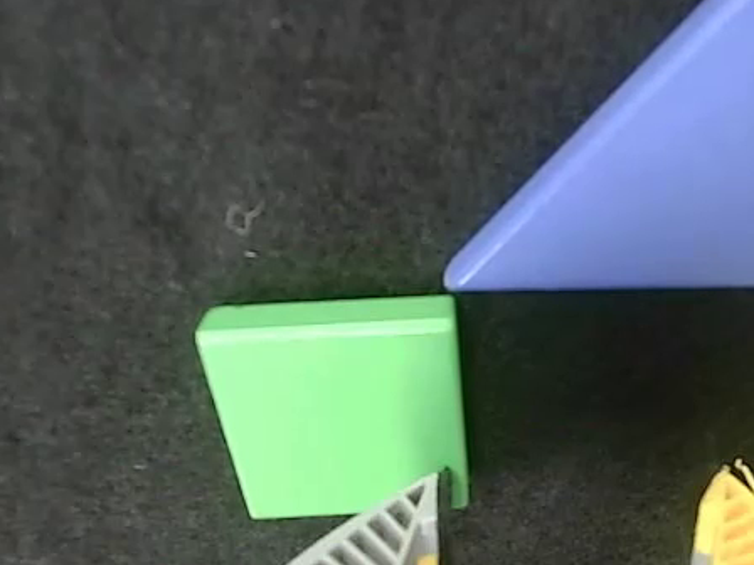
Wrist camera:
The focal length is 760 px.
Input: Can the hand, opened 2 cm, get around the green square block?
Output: No
